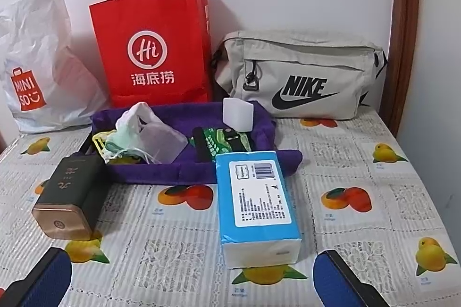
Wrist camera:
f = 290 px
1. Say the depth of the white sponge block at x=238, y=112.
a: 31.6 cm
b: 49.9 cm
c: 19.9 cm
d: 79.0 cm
b
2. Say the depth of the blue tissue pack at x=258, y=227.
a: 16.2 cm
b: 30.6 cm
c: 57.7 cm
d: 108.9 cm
b
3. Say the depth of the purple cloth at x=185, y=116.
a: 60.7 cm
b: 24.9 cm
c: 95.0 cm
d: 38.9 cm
a
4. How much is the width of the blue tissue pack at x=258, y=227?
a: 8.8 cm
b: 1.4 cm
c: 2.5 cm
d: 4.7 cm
a
